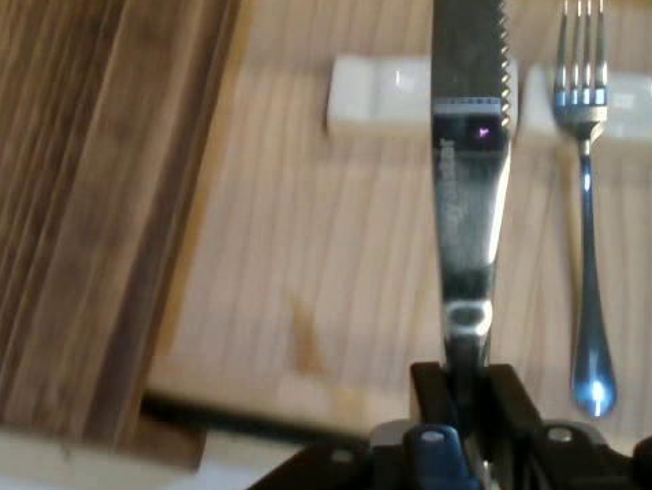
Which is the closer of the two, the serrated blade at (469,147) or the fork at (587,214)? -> serrated blade
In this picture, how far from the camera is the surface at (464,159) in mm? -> 165
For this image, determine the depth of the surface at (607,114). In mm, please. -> 443
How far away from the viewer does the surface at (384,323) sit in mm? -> 445
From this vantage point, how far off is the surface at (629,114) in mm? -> 447
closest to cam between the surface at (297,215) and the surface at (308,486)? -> surface at (308,486)
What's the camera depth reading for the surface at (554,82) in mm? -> 453
